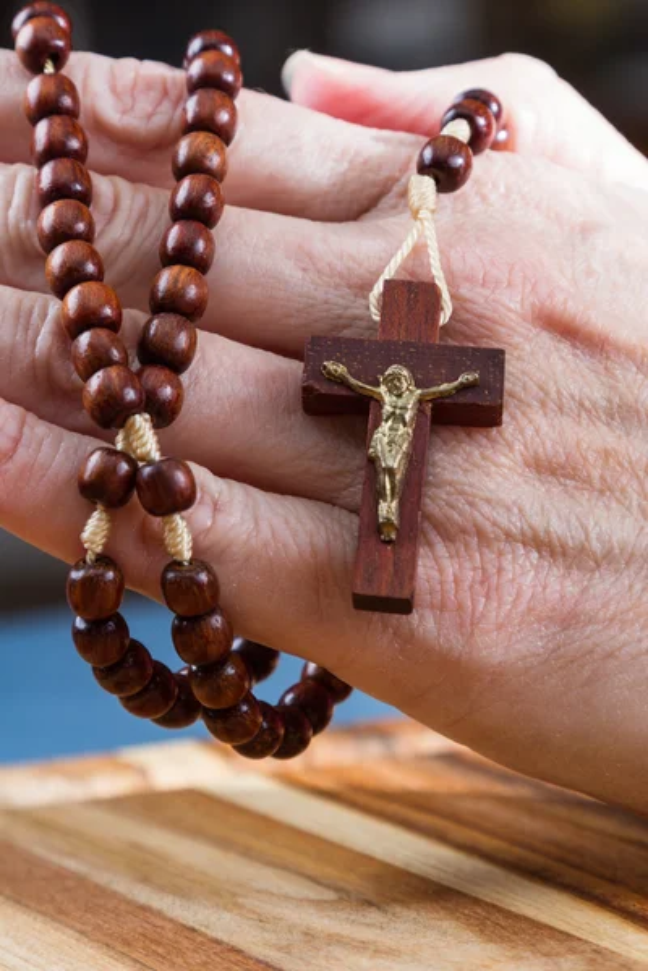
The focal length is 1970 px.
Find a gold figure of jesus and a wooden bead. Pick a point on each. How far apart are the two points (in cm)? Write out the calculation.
Gold figure of jesus: at (394, 429), depth ≈ 24.7 cm
Wooden bead: at (114, 397), depth ≈ 24.5 cm
Gap across the image ≈ 3.5 cm
Depth gap = 24.7 − 24.5 = 0.2 cm
Straight-line distance = √(gap across the image² + depth gap²) = √(3.5² + 0.2²) = 3.5 cm
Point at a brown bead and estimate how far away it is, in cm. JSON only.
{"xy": [161, 394], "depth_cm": 25.1}
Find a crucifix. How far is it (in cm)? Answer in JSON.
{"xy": [400, 423], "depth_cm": 24.8}
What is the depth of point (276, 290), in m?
0.28
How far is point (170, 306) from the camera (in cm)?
25.9
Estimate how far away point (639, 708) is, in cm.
25.1
